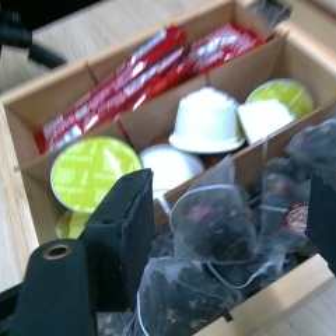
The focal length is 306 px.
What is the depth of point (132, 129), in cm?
21.3
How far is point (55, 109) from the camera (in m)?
0.248
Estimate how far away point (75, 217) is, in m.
0.201
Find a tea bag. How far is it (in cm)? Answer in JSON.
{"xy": [214, 223], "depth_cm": 15.3}
